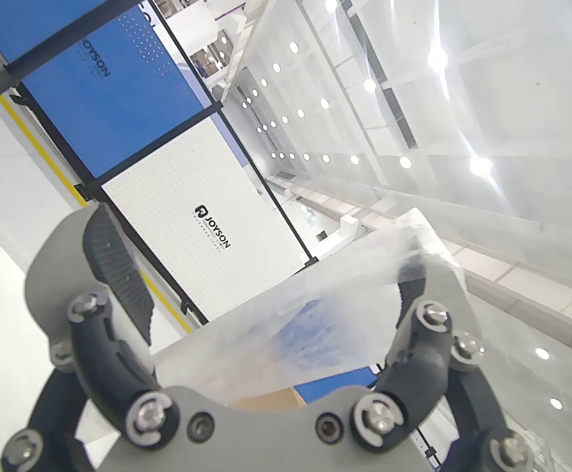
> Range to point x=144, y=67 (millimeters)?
1925
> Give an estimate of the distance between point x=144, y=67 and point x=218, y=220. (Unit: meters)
1.20
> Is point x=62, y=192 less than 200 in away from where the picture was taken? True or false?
True.
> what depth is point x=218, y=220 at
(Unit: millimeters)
2346
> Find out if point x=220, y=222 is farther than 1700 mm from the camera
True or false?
True.
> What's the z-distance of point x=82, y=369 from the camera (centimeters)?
7
